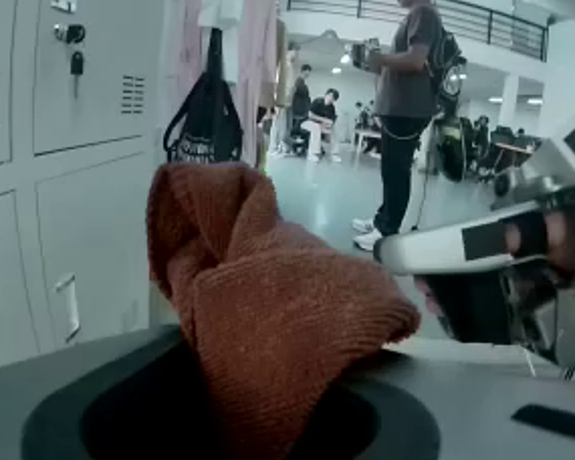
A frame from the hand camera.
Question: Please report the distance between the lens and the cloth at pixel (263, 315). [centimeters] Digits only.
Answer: 8.3

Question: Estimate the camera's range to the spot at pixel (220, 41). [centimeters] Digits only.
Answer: 105.1

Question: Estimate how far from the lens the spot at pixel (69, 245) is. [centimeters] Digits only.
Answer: 33.9

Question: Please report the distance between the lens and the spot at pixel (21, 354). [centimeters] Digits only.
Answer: 27.6

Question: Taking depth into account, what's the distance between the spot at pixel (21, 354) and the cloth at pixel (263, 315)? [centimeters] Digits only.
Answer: 38.7

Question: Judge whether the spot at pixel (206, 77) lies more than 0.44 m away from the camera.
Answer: Yes

